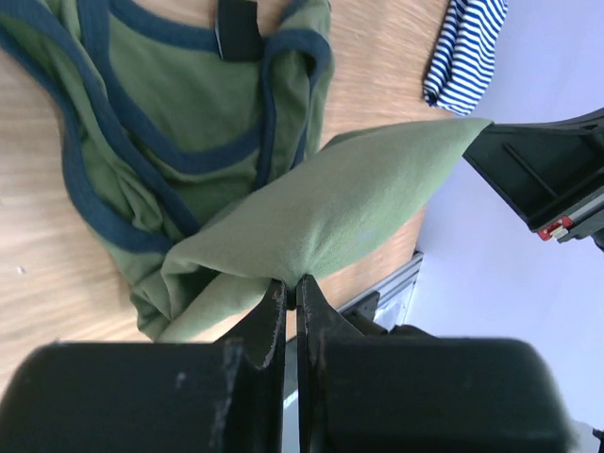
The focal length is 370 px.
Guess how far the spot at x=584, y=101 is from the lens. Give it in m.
It's 0.588 m away.
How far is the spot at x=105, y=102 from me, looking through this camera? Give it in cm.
Depth: 20.0 cm.
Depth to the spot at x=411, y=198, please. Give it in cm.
Estimated at 17.9 cm.
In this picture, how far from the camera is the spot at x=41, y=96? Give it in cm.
Somewhere near 19.1 cm.
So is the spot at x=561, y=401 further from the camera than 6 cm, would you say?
no
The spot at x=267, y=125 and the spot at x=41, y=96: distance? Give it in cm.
My estimate is 16.5 cm.
